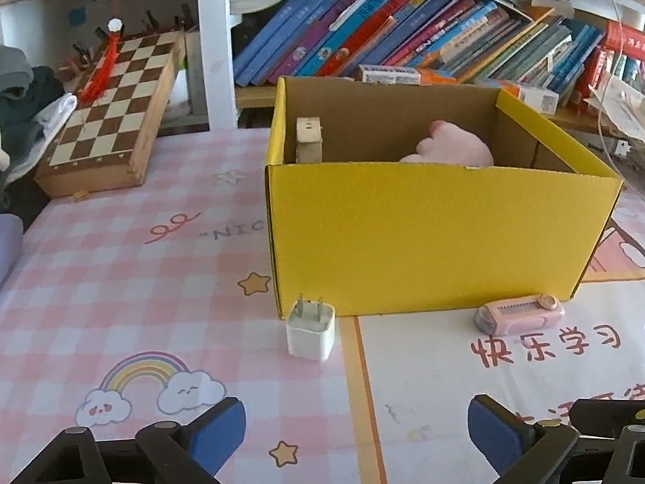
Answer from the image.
How far into the scene is the yellow cardboard box, counting from the camera? I need it in centimetres. Round it. ~25 centimetres.
What's the range from the camera to the table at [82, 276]? I need it in centimetres. Round it. ~30 centimetres.
Determine whether the white charger plug is wider than 5.9 centimetres. No.
